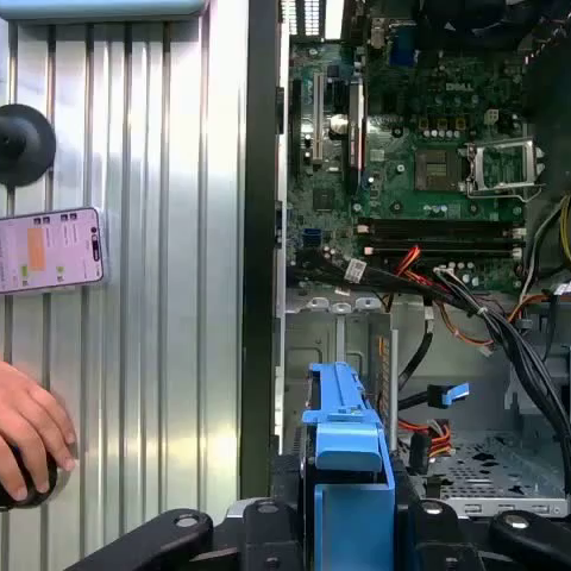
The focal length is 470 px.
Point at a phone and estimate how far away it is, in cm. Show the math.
Location: (44, 250)
Opposite edges: (19, 215), (28, 290)
Apparent size = sqrt((28 - 19)^2 + (290 - 215)^2) = 76 px
True size ≈ 7.7 cm
Distance from the camera = focal length * true size / apparent size = 470 * 7.7 / 76 = 47.6 cm
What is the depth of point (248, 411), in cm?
29.9
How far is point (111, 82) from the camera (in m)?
0.482
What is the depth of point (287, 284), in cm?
45.7
